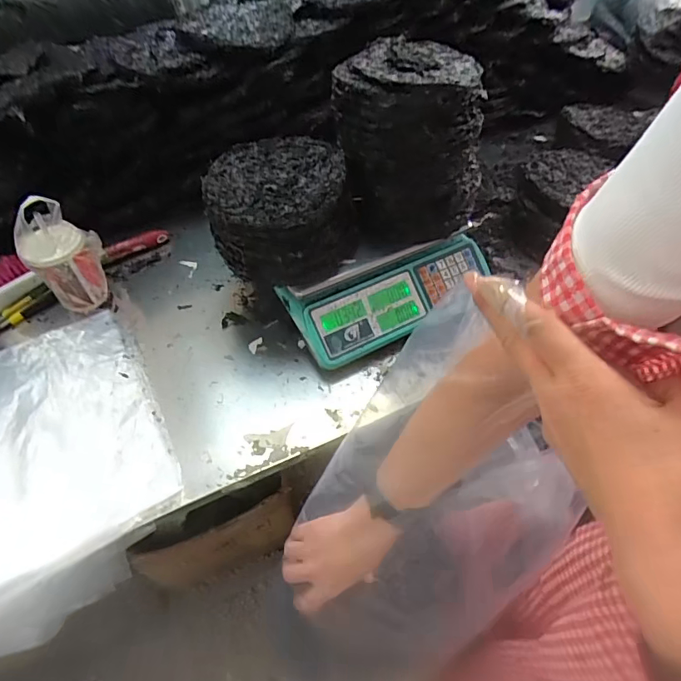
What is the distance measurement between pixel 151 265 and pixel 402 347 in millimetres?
479

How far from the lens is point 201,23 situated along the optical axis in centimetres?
83.0

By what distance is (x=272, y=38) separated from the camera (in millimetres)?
840

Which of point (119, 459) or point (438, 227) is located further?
point (438, 227)

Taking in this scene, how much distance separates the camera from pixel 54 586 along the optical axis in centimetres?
56.2

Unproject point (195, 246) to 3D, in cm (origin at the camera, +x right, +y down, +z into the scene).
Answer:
(-26.9, -17.5, 88.7)

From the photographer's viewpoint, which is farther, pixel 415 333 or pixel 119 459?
pixel 415 333

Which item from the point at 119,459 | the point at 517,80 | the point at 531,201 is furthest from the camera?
the point at 517,80

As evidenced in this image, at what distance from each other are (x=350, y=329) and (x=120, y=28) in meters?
1.670

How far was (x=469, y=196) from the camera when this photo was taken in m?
0.734

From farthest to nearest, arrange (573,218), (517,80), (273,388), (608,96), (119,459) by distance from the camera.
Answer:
1. (608,96)
2. (517,80)
3. (273,388)
4. (119,459)
5. (573,218)

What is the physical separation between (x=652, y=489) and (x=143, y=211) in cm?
90.8

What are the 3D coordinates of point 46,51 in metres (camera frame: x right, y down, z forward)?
(-0.478, -0.470, 0.778)

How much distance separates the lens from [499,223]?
0.954 m

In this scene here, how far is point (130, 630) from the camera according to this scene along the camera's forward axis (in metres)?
1.052

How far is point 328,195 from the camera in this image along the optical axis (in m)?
0.630

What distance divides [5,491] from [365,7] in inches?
37.56

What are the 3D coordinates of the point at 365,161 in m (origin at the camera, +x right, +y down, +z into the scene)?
(0.034, -0.246, 0.660)

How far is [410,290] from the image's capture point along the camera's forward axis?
2.461 feet

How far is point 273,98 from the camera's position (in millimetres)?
889

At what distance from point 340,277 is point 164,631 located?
0.902 m

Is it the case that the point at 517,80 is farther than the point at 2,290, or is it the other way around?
the point at 517,80

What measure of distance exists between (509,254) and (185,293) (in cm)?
59.0
